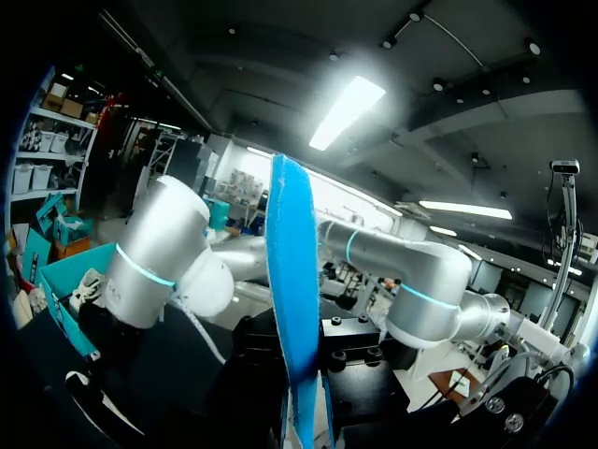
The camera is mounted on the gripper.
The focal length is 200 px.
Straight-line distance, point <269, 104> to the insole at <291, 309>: 4.03 m.
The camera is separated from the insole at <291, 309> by 0.06 m.
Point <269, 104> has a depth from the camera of 3.21 m.
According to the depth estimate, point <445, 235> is 4.87 m from the camera.
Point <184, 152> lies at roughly 1.58 m from the camera.
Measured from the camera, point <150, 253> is 0.17 m away.
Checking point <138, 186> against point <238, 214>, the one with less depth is point <138, 186>.
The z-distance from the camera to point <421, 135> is 1.90 m.
